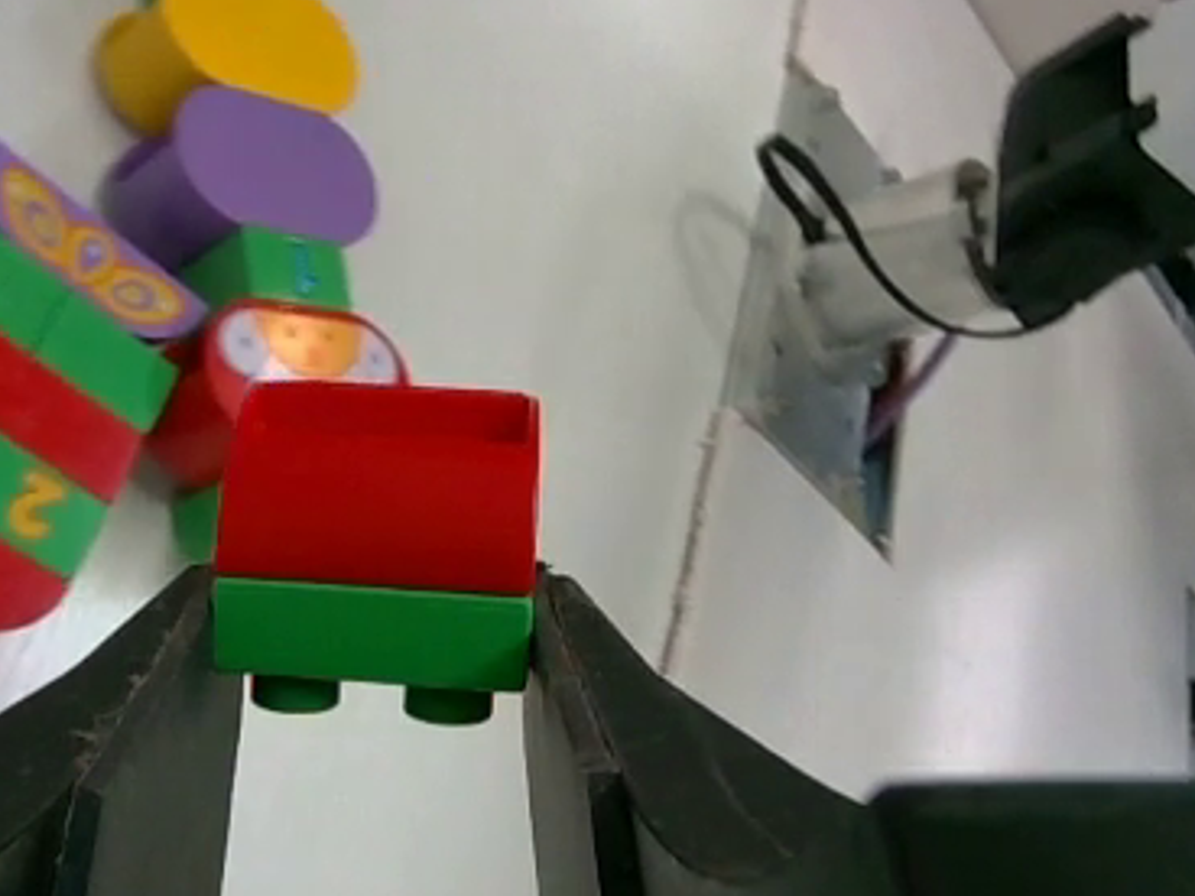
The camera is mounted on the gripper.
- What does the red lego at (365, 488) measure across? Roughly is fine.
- 0.03 meters
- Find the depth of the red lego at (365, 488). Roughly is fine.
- 0.13 meters
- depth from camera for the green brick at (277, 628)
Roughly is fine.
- 0.13 meters
